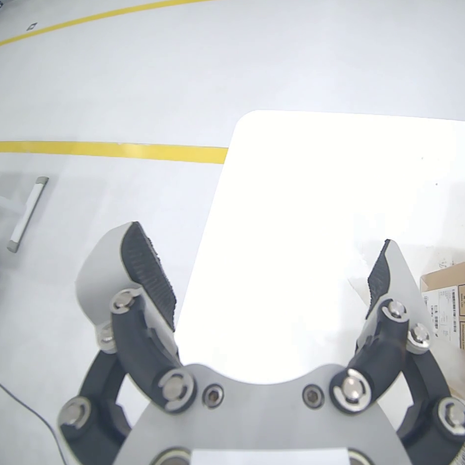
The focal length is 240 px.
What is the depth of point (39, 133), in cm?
153.0
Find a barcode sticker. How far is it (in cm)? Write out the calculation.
Position in the image: (440, 303)
Endpoints: (440, 289), (442, 337)
Size in the image = √((442 - 440)² + (337 - 289)²) = 48 px
Actual size ≈ 5.7 cm
Distance from the camera = focal length × actual size / size in the image = 240 × 5.7 / 48 = 28.5 cm
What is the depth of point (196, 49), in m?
1.54
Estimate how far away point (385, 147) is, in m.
0.43
